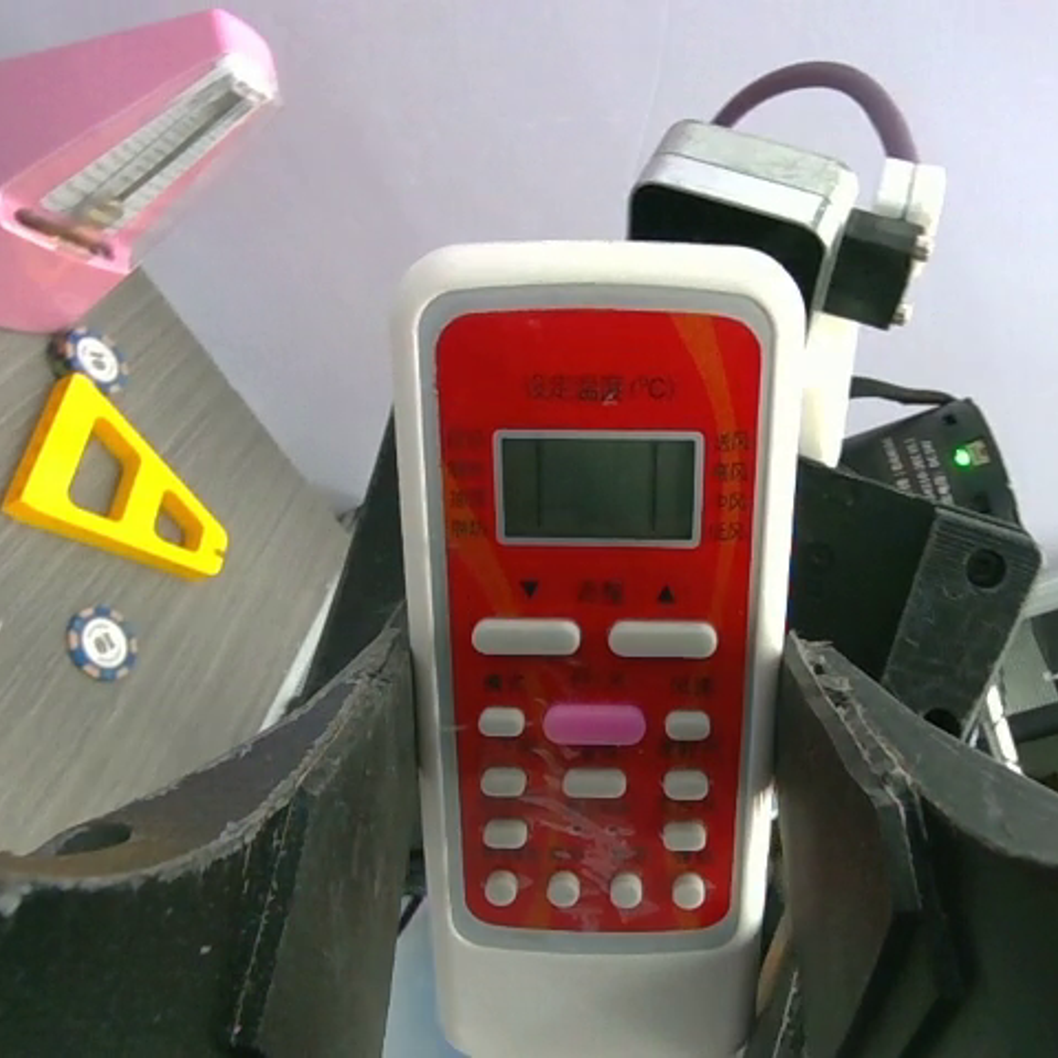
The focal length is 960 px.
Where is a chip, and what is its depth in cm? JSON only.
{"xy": [102, 644], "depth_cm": 49.9}
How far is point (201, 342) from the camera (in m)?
0.706
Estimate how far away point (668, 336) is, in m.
0.128
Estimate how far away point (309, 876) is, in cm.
8.5
